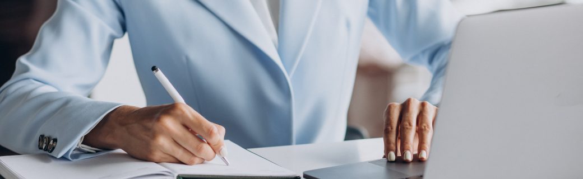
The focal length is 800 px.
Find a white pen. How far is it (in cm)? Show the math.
Location: (181, 100)
Endpoints: (152, 66), (228, 163)
Size in pixels = √((228 - 152)² + (163 - 66)²) = 123 px
Real size ≈ 13.5 cm
Distance from the camera = focal length · real size / size in pixels = 800 · 13.5 / 123 = 87.8 cm
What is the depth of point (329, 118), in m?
1.272
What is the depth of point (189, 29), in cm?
113.3
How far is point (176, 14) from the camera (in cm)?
113.0
